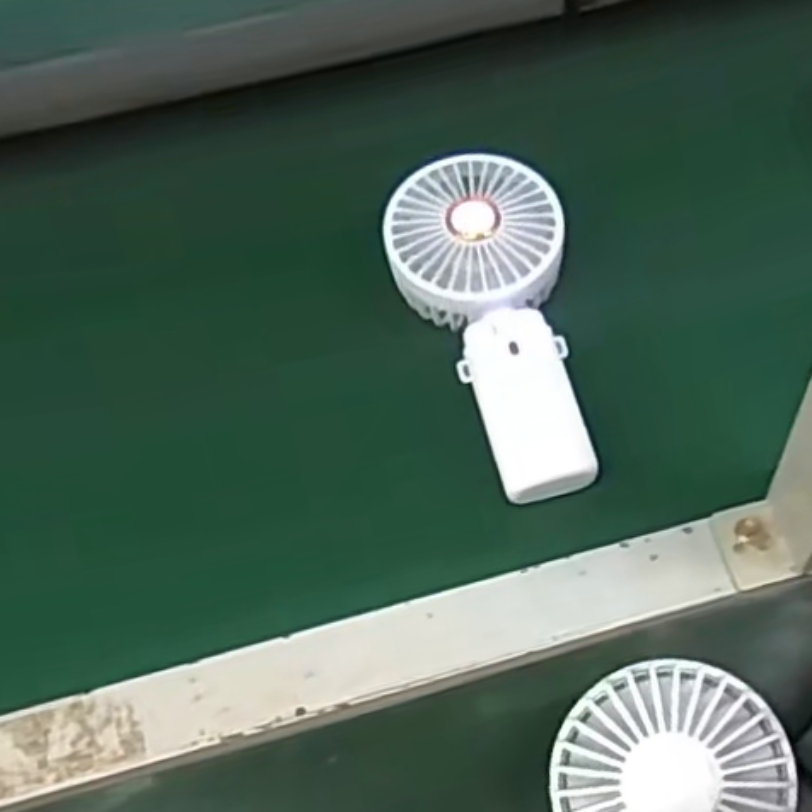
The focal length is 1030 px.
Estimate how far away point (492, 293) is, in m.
0.495
